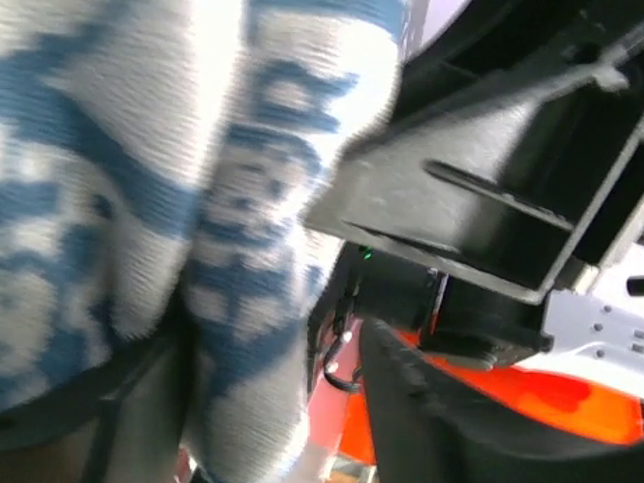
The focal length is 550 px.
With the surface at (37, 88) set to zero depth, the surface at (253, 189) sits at 3 cm.
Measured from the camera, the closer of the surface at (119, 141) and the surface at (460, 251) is the surface at (119, 141).
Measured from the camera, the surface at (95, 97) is 9 cm away.
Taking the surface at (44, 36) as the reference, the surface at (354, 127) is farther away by 4 cm.
